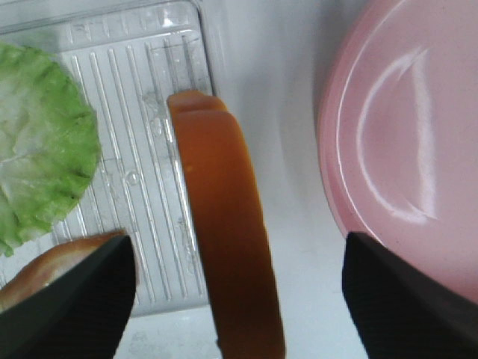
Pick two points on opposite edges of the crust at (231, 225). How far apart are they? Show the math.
Actual span ≈ 1.8 cm
Edge pixels: (196, 233), (263, 219)
Span in pixels = √((263 - 196)² + (233 - 219)²) = 68 px
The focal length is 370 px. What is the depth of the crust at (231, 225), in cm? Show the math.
Distance from the camera = focal length × actual span / span in pixels = 370 × 1.8 / 68 = 9.8 cm
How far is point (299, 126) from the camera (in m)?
0.22
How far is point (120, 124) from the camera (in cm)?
22.5
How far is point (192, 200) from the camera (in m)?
0.09
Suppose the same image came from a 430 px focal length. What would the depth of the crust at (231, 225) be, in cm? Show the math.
Distance from the camera = focal length × actual span / span in pixels = 430 × 1.8 / 68 = 11.4 cm
